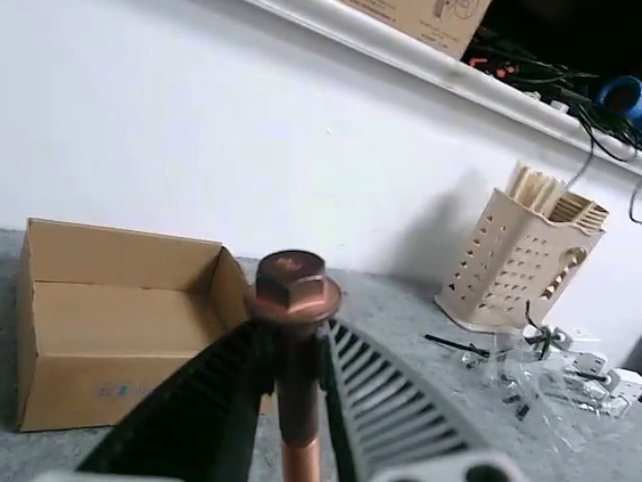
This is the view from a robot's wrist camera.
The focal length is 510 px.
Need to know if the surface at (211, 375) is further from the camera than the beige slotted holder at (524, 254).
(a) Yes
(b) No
(b) No
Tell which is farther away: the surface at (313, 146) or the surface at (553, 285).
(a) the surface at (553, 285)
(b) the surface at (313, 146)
(a) the surface at (553, 285)
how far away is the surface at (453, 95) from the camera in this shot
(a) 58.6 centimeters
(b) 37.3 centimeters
(a) 58.6 centimeters
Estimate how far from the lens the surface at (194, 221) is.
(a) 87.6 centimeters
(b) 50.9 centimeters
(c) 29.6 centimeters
(b) 50.9 centimeters
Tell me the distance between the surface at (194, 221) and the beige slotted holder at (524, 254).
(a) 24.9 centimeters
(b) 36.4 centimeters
(b) 36.4 centimeters
